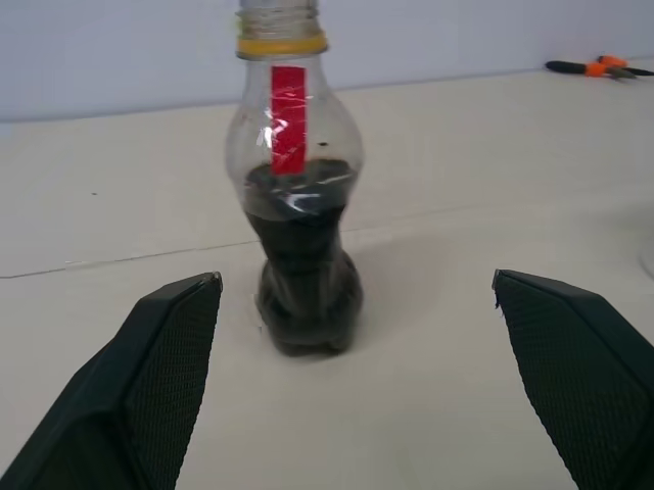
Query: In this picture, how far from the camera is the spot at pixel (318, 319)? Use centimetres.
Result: Approximately 19.6 centimetres.
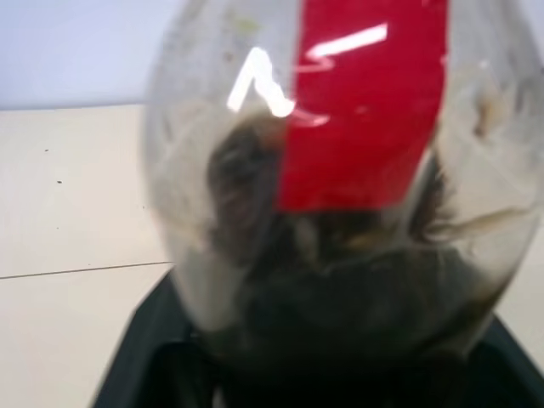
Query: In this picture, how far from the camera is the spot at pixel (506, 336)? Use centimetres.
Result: Approximately 7.2 centimetres.
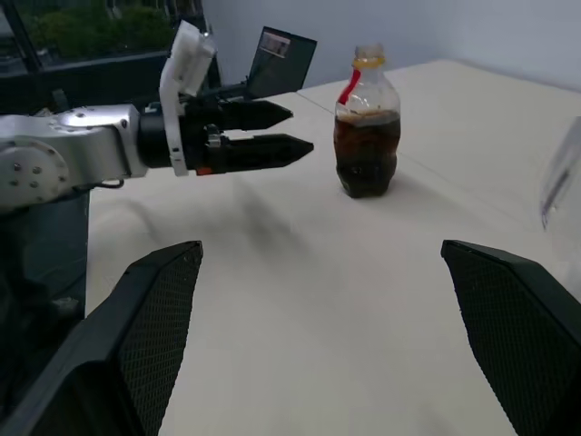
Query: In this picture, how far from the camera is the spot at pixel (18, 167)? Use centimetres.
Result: Approximately 27.3 centimetres.
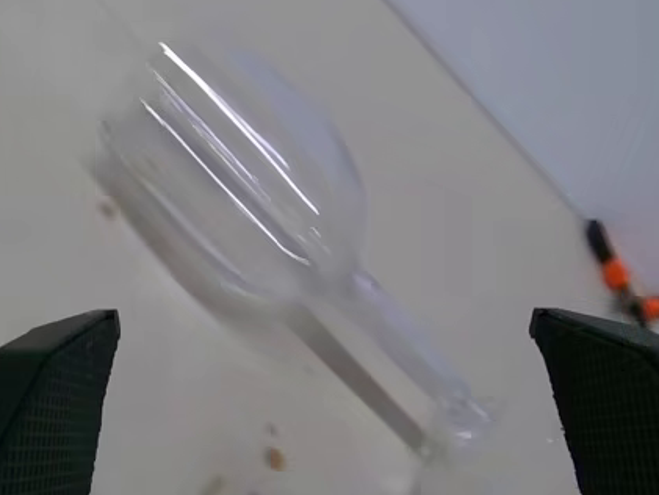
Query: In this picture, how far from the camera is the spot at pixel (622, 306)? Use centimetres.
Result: Approximately 62.6 centimetres.
